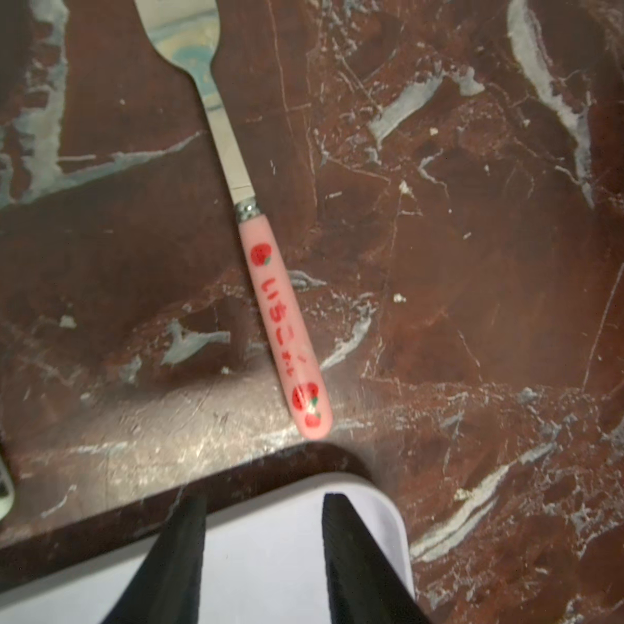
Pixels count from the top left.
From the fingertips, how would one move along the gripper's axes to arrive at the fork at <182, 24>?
left by 2.5 cm, up by 11.3 cm, forward by 7.0 cm
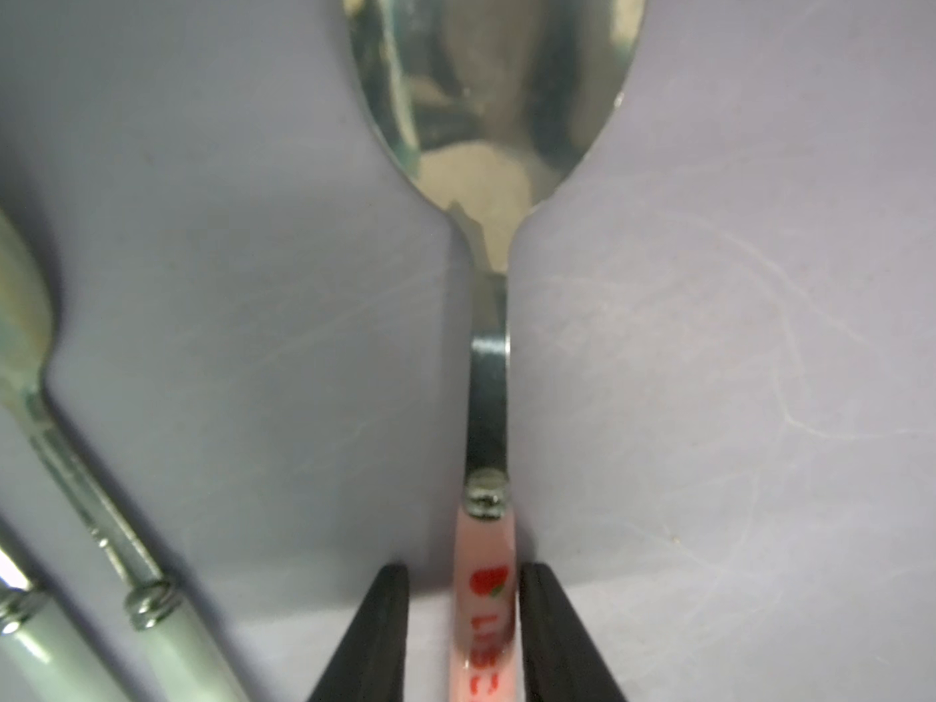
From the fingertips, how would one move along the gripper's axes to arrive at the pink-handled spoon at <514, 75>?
right by 0.7 cm, up by 8.9 cm, forward by 0.6 cm
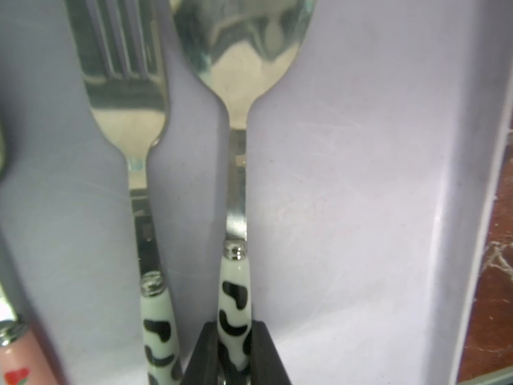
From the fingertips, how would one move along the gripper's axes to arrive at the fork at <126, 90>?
left by 3.2 cm, up by 8.5 cm, forward by 1.3 cm
